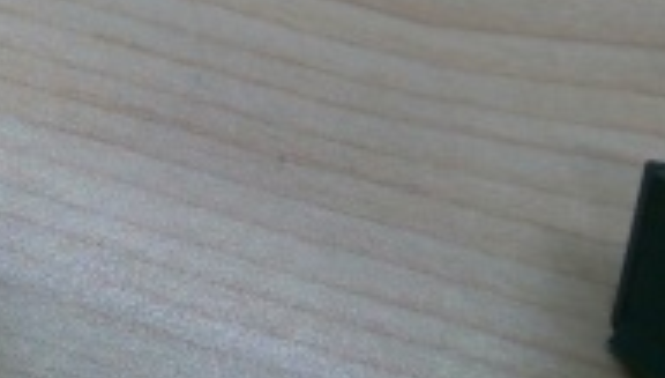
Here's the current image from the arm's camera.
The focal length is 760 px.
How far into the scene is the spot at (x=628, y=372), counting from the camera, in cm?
10.1 centimeters
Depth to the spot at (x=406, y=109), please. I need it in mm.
112 millimeters
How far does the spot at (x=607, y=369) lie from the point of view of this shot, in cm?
10.1 centimeters
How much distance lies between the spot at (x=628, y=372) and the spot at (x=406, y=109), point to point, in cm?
4.4 centimeters
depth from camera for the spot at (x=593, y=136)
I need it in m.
0.115 meters
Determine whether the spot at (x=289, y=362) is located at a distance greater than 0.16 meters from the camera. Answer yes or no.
no
